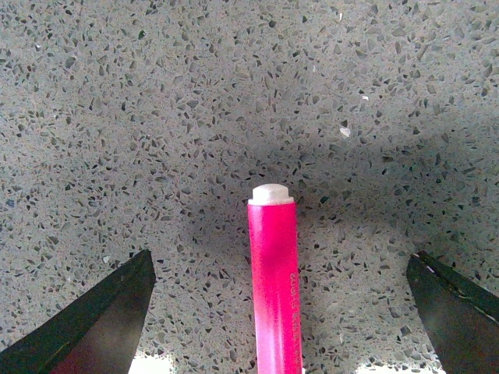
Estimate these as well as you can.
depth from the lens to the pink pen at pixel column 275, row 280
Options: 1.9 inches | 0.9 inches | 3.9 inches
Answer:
3.9 inches
